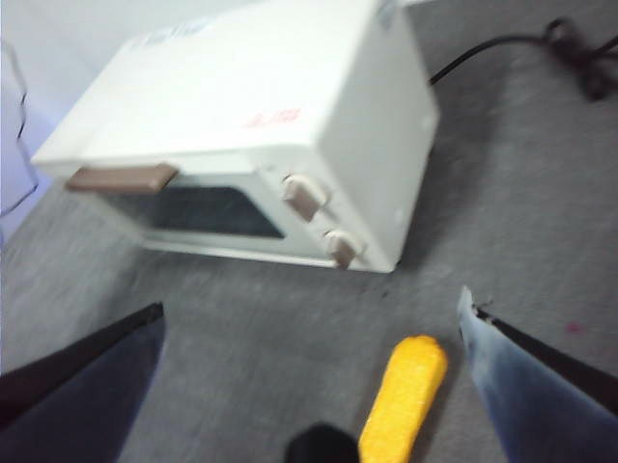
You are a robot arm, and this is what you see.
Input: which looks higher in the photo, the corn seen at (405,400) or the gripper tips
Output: The gripper tips
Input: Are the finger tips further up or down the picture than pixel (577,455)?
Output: Up
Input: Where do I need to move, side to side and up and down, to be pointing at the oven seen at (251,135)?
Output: Left by 47 millimetres / up by 23 millimetres
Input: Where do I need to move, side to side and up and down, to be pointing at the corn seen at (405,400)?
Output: Right by 65 millimetres / down by 165 millimetres
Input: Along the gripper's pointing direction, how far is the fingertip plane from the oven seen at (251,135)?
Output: 207 millimetres
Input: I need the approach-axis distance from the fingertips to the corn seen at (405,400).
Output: 154 millimetres
